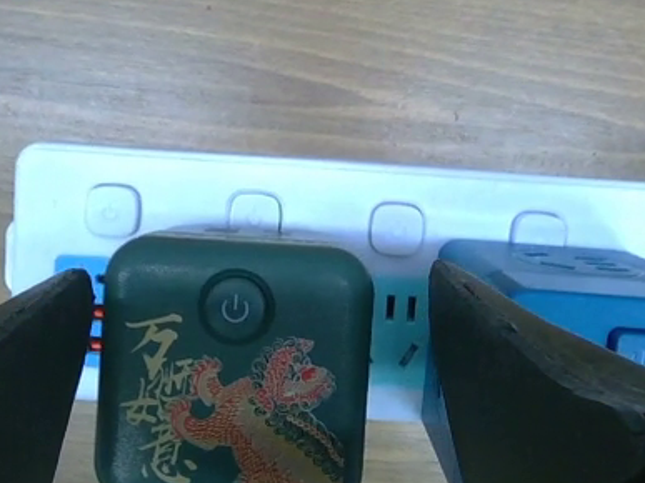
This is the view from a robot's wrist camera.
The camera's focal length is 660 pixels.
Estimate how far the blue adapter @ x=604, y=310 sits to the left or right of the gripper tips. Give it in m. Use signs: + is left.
-0.072

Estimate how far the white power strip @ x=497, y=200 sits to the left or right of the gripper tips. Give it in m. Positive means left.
-0.069

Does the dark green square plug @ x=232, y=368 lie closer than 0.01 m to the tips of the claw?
no

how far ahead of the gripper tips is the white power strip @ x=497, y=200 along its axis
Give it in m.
0.042

